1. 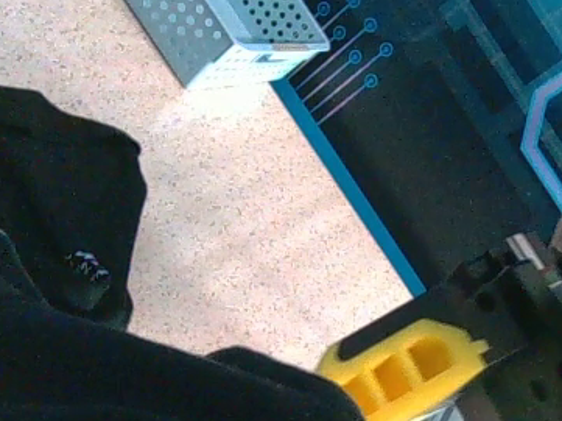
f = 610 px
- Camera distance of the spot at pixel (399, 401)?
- 15.4 centimetres
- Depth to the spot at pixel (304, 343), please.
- 55.5 centimetres
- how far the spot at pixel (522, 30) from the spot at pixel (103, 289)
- 53.7 centimetres
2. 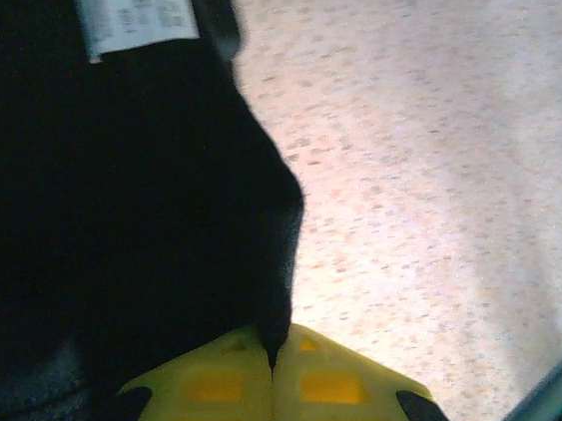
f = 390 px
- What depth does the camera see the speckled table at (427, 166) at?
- 21.8 centimetres
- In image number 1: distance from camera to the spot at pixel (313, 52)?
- 72.7 centimetres
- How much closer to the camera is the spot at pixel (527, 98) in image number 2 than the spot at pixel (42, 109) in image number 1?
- 20.4 centimetres
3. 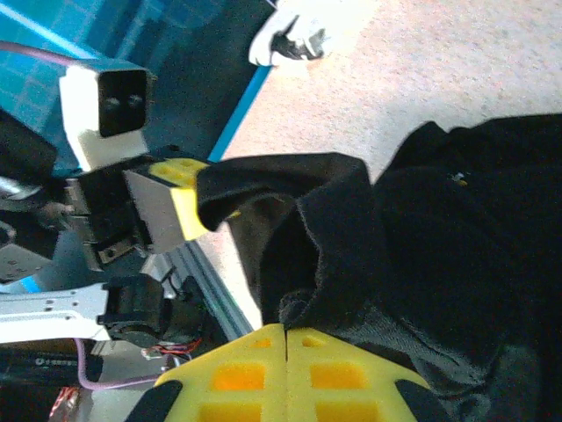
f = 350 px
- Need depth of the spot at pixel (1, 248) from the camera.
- 26.8 centimetres
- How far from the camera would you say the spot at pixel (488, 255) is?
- 20.9 centimetres
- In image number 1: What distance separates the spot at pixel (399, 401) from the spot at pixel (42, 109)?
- 39.8 centimetres
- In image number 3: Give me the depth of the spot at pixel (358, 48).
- 50.5 centimetres
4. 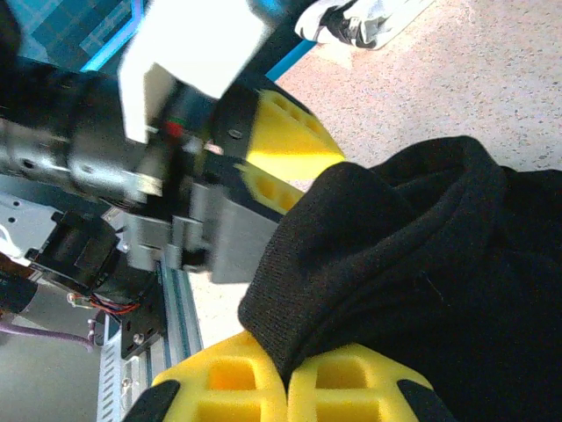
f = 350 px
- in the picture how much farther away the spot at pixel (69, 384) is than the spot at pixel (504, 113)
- 15.9 centimetres
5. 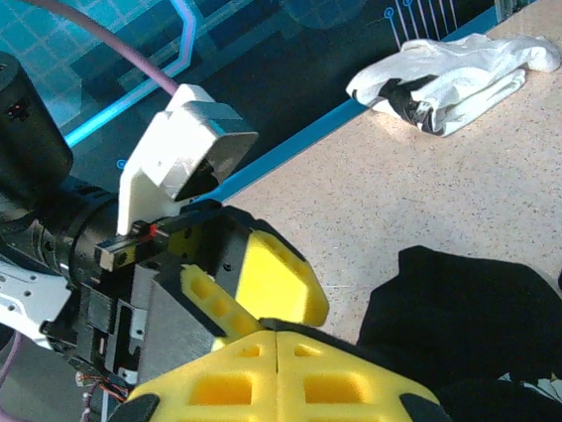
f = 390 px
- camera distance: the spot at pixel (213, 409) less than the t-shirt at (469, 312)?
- yes
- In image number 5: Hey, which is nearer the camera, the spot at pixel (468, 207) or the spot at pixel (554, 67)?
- the spot at pixel (468, 207)
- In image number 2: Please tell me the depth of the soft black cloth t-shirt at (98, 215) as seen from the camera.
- 11.9 centimetres
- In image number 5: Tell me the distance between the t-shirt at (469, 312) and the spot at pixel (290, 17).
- 49.7 centimetres
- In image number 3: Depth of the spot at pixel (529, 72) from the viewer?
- 31.0 centimetres
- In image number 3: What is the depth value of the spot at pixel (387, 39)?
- 46.6 centimetres
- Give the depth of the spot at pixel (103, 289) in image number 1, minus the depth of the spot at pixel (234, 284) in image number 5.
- 15.9 centimetres
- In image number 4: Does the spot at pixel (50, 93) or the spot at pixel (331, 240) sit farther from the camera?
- the spot at pixel (50, 93)
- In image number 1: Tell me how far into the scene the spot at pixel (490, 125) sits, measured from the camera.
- 71.0 centimetres
